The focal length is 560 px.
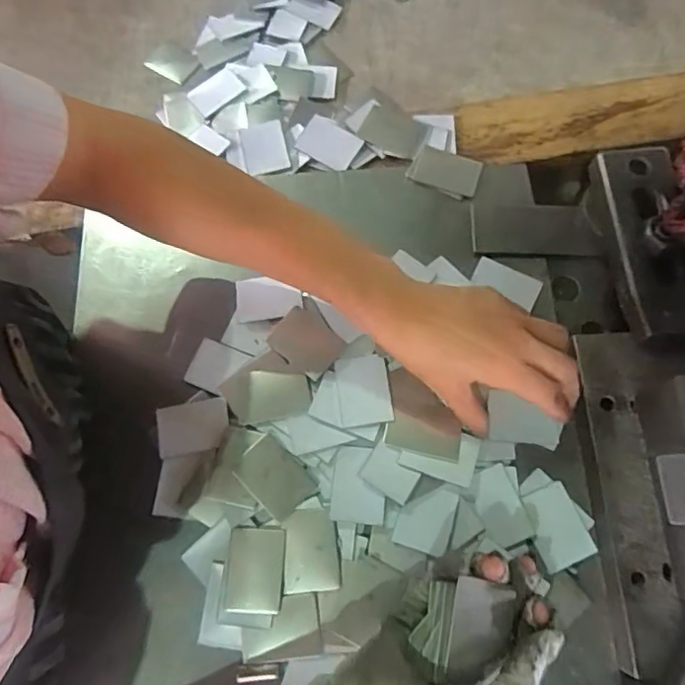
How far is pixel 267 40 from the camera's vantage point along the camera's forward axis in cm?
54.0

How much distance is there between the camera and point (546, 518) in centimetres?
35.8

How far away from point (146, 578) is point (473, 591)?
0.20 m

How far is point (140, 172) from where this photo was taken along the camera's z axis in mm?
297

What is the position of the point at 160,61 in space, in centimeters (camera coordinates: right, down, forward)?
(-17.7, -27.3, 54.8)

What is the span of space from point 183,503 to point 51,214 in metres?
0.25

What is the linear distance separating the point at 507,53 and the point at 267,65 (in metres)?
0.23

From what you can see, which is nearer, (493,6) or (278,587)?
(278,587)

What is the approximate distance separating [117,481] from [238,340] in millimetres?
122

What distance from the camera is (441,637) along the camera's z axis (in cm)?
29.2

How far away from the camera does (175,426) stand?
37.9 cm

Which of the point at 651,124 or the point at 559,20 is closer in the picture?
the point at 651,124

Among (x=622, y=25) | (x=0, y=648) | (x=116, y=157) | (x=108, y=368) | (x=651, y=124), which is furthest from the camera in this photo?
(x=622, y=25)

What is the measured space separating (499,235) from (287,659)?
1.052 feet

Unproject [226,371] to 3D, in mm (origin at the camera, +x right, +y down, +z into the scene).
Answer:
(-81, 20, 392)

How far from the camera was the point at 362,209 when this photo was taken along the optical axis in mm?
436

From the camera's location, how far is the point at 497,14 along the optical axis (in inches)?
21.99

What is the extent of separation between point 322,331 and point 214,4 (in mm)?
391

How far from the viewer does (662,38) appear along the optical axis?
0.54m

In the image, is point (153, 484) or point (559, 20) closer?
point (153, 484)

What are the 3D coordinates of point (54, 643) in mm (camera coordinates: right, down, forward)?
(-170, 178, 333)

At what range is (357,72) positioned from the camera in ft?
1.75

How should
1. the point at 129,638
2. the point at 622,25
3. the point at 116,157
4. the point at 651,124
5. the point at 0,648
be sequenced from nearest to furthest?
the point at 0,648, the point at 116,157, the point at 129,638, the point at 651,124, the point at 622,25
